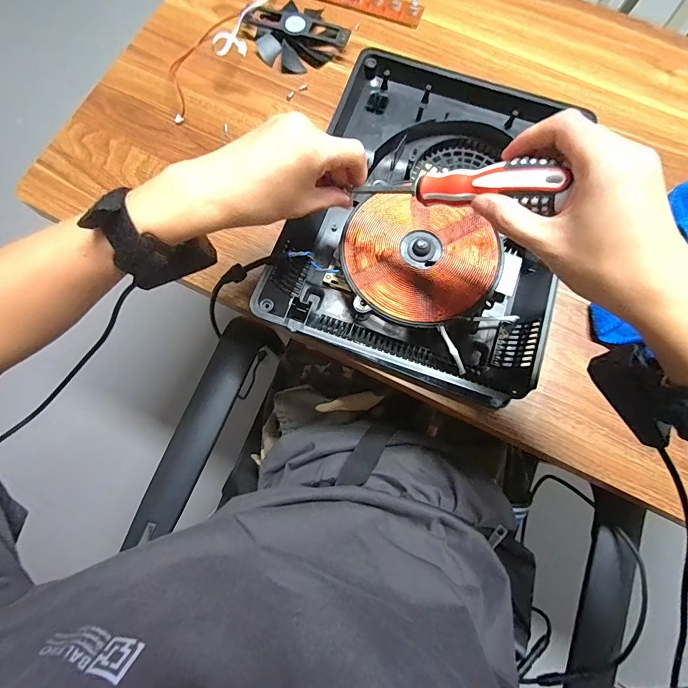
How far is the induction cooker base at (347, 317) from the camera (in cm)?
42.8
